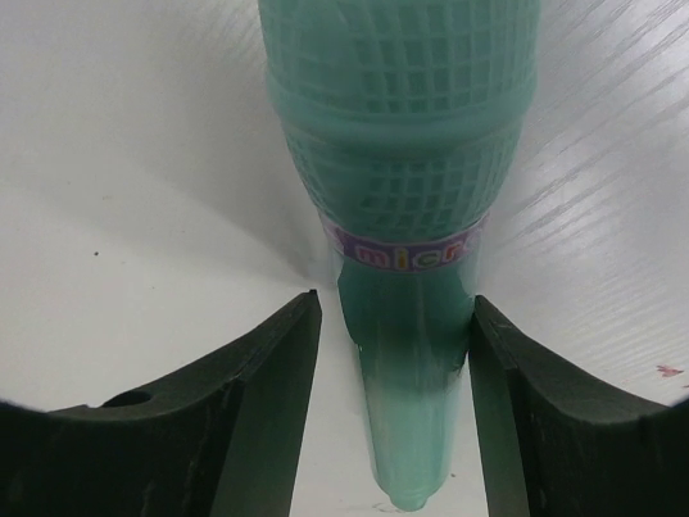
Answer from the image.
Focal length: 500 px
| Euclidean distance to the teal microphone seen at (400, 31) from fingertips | 10 cm |
